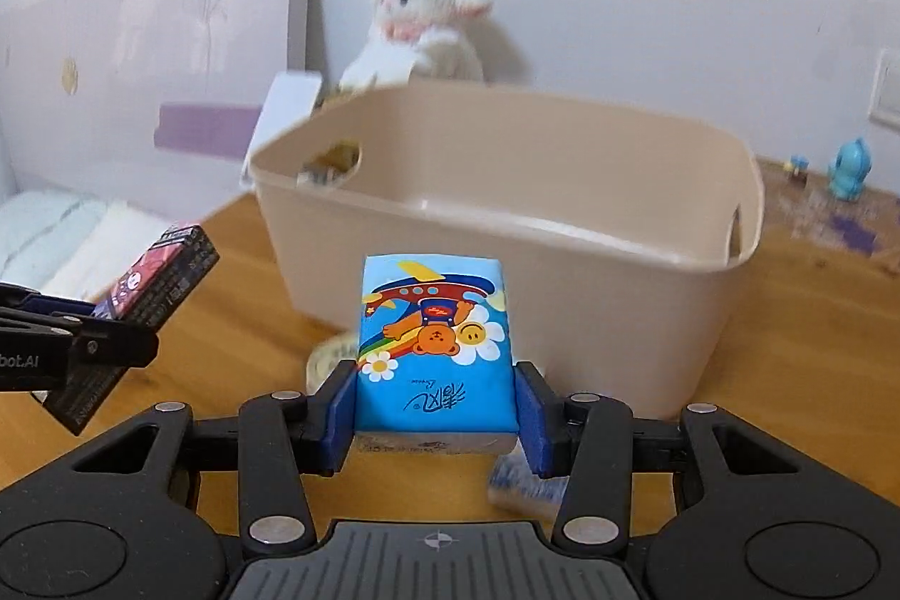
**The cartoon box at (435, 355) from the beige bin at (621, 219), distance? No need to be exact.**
Roughly 31 centimeters.

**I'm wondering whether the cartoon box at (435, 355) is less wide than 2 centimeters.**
no

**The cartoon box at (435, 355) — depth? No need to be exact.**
14 centimeters, roughly.

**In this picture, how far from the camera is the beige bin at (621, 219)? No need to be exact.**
It's about 41 centimeters away.

